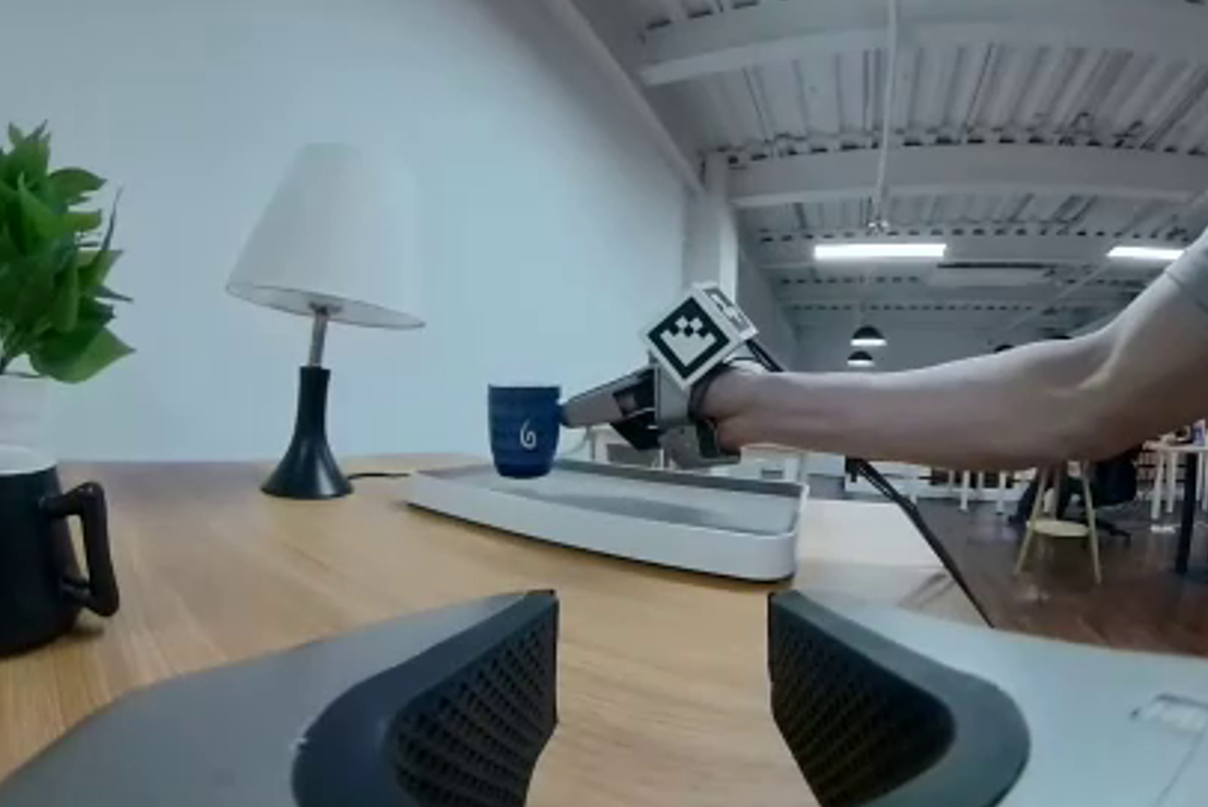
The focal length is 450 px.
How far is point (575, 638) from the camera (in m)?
0.207
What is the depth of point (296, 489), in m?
0.386
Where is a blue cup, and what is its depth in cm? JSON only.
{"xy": [528, 430], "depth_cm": 42.6}
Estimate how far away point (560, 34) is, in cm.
180.7
